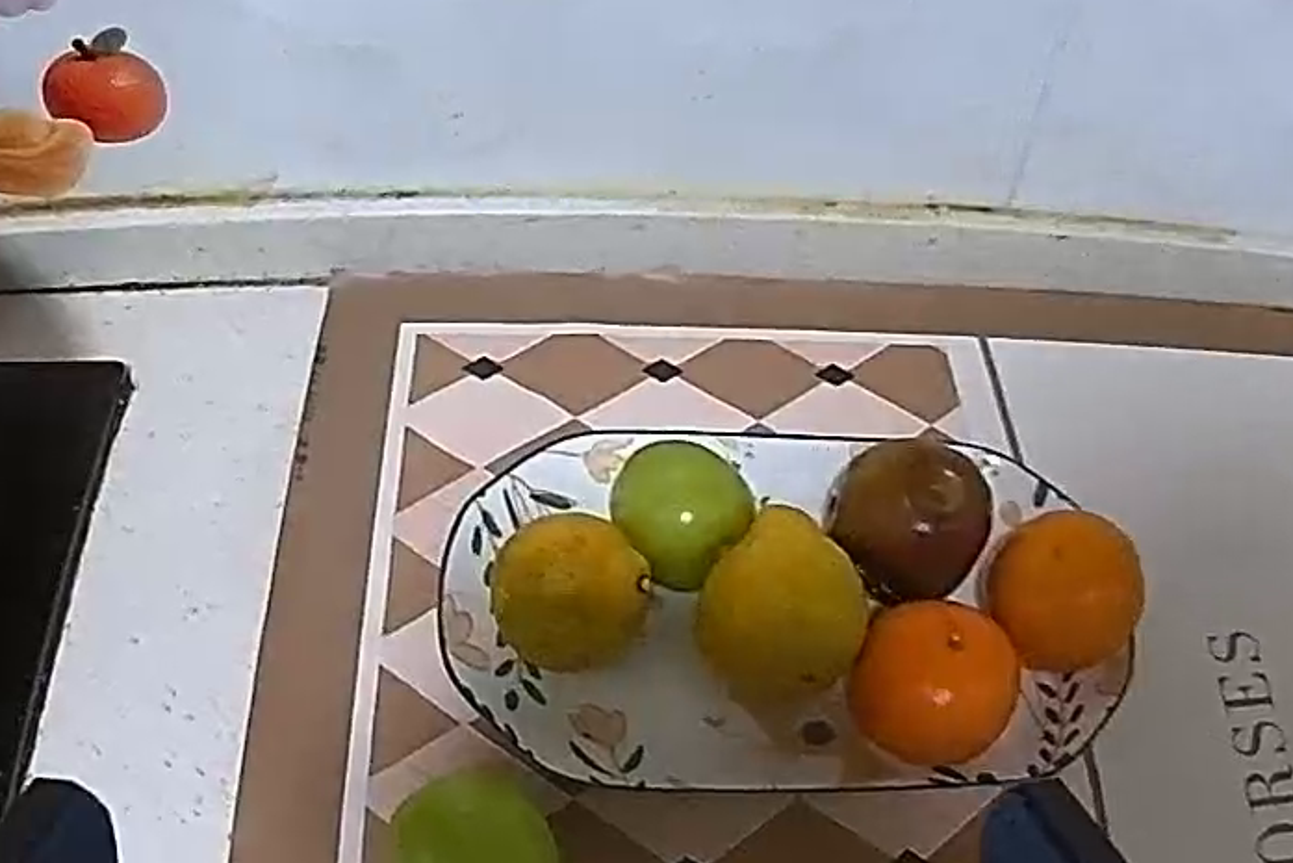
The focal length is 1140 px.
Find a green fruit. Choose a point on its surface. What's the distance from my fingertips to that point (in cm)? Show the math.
Where the fingertips would meet: pixel (535, 760), depth ≈ 13.1 cm
Green fruit: pixel (475, 858), depth ≈ 34.4 cm
Forward = object depth - fingertip depth = 34.4 - 13.1 = 21.3 cm
Right of the fingertips ≈ -1.9 cm
Down from the fingertips ≈ 9.0 cm
Total distance = sqrt(forward^2 + right^2 + down^2) = sqrt(21.3^2 + (-1.9)^2 + 9.0^2) = 23.2 cm
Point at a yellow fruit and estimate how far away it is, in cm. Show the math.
Position in the image: (785, 607)
Edges: (720, 676), (843, 553)
Size in the image = sqrt((843 - 720)^2 + (676 - 553)^2) = 174 px
Physical size ≈ 6.1 cm
Distance = focal length * physical size / size in the image = 1140 * 6.1 / 174 = 40.0 cm
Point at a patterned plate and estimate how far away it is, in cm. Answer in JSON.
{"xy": [640, 724], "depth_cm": 41.5}
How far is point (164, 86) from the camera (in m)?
0.490
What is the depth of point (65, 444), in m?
0.503
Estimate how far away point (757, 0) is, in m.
0.454
